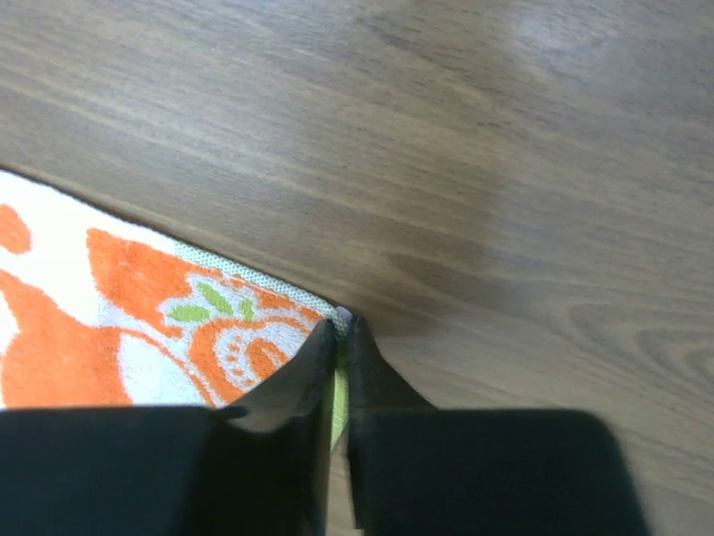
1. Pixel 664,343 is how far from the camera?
It's about 0.133 m away.
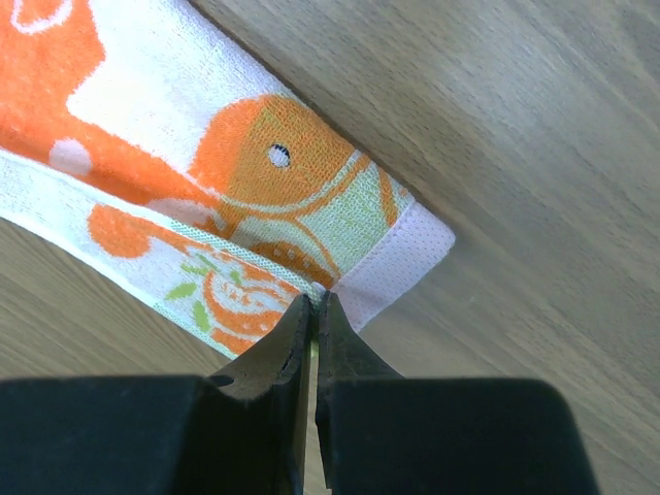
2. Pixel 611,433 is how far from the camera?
It's about 0.194 m away.
